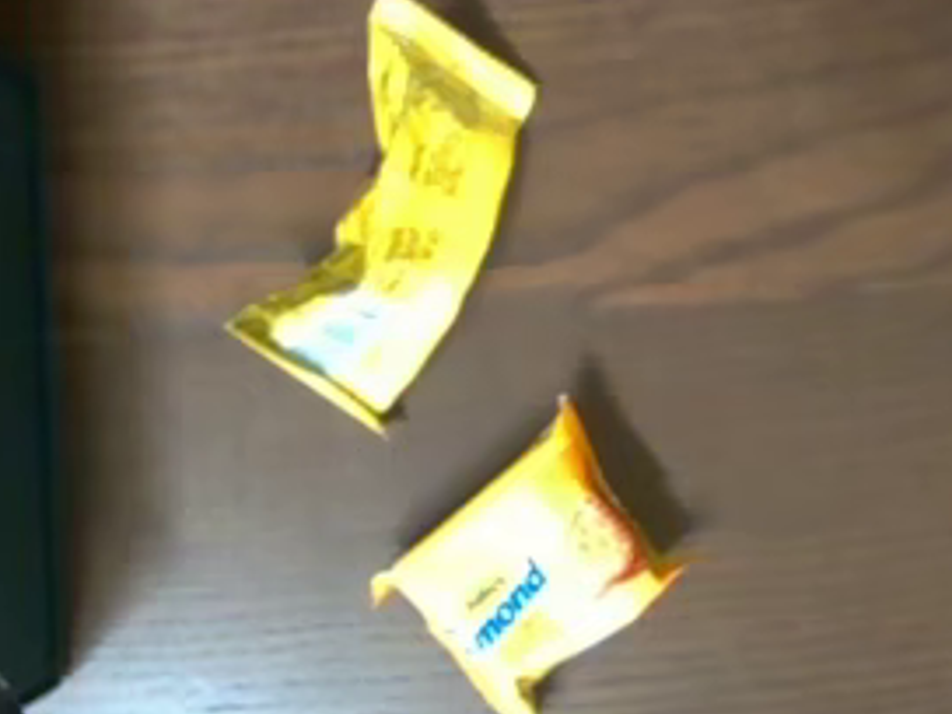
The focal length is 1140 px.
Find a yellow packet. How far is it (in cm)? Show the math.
Location: (348, 330)
Endpoints: (314, 385), (468, 44)
Size in the image = √((468 − 314)² + (385 − 44)²) = 374 px
Physical size ≈ 10.5 cm
Distance from the camera = focal length × physical size / size in the image = 1140 × 10.5 / 374 = 32.0 cm
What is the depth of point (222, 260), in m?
0.34
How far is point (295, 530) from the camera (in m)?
0.33
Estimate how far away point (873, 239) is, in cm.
33.3
